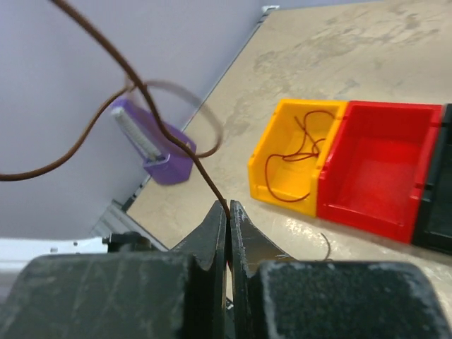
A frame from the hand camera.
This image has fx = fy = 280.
The black plastic bin near (432, 234) stays put; if you carried the yellow bin near (292, 176) there, would you move it right or left across the image?
right

Is the red tray near (374, 172) positioned on the right or on the left of the yellow bin near (292, 176), as seen in the image?
right

Is the black plastic bin near (432, 234) at a smaller or larger distance from the camera than the yellow bin near (292, 176)? Say closer or farther.
closer

To get the red tray near (374, 172) to the black plastic bin near (432, 234), which way does it have to go in the frame: down or up?
down

